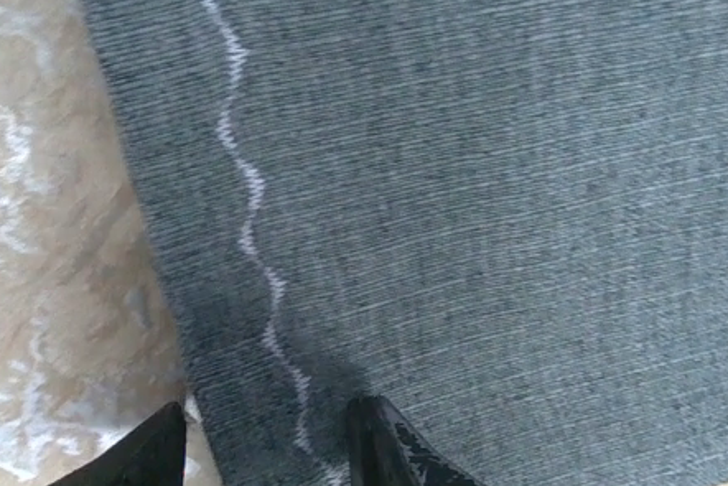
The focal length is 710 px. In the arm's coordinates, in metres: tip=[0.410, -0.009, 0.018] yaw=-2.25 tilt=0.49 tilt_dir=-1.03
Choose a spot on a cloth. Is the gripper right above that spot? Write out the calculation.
Cloth: pixel (564, 142)
Spot straight below the gripper: (278, 413)
Error right in the picture ≈ 0.059 m
Error up in the picture ≈ 0.054 m
Picture right, in the arm's axes = (cos(yaw), sin(yaw)) = (cos(-2.25), sin(-2.25)) = (-0.628, -0.778)
Picture up, in the arm's axes = (-sin(yaw), cos(yaw)) = (0.778, -0.628)
Move = error right · picture right + error up · picture up = 0.059 · (-0.628, -0.778) + 0.054 · (0.778, -0.628) = (0.005, -0.080) m
New position = tip + move = (0.410, -0.009) + (0.005, -0.080) = (0.415, -0.089) m
Length of the move = √(0.005² + (-0.080)²) = 0.080 m
Lined up (within 0.02 m)? 0.080 ≥ 0.02, so no
